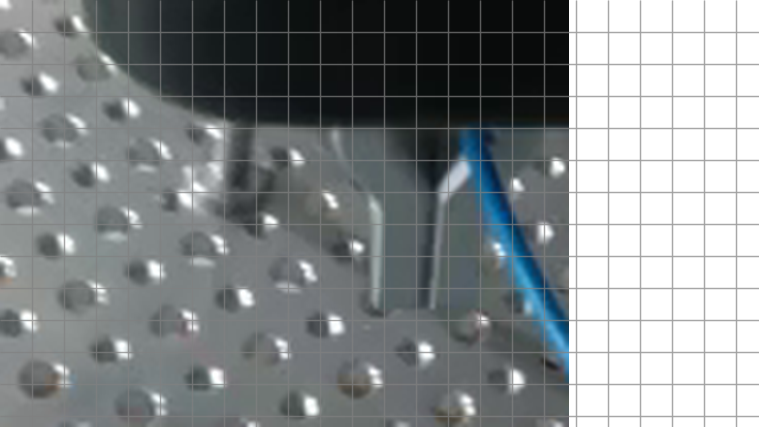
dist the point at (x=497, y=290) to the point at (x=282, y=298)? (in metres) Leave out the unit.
0.048
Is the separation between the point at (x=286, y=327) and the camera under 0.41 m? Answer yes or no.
yes
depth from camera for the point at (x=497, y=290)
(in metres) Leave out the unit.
0.270
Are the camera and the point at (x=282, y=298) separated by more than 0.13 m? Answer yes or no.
yes
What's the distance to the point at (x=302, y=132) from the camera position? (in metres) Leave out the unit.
0.289
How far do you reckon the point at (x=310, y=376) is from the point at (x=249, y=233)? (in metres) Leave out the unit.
0.037
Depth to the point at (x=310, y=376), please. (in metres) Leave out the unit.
0.254
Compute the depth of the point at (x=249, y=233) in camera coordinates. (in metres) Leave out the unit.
0.272
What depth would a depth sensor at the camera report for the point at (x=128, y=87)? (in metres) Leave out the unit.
0.292
